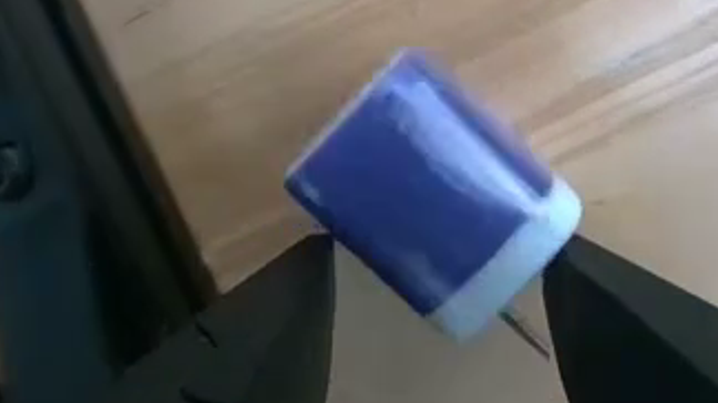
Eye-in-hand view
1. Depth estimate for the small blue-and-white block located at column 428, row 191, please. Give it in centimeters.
9.0 centimeters
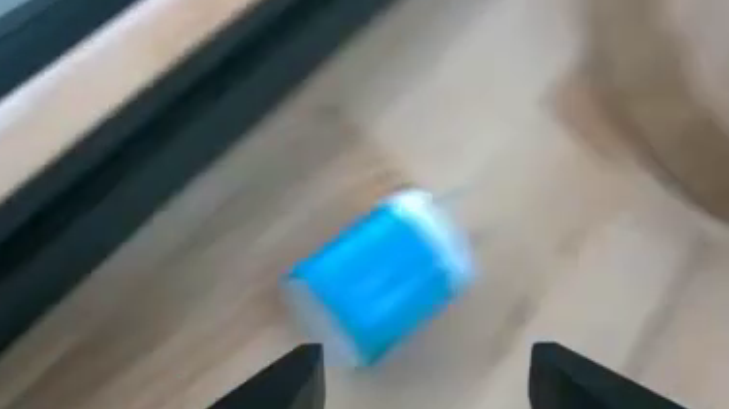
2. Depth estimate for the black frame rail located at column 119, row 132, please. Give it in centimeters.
13.5 centimeters
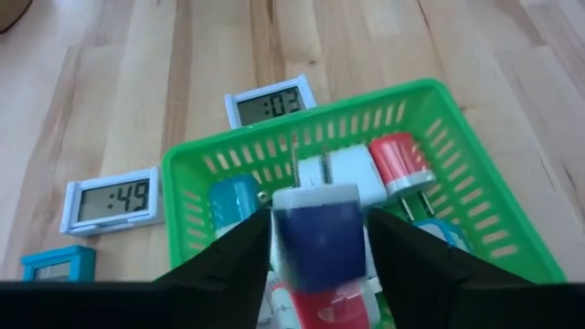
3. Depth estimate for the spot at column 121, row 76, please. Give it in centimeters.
25.2 centimeters
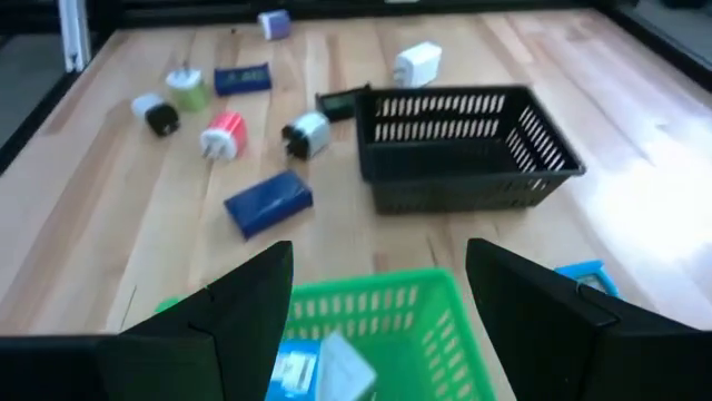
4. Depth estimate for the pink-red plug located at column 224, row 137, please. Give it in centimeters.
31.6 centimeters
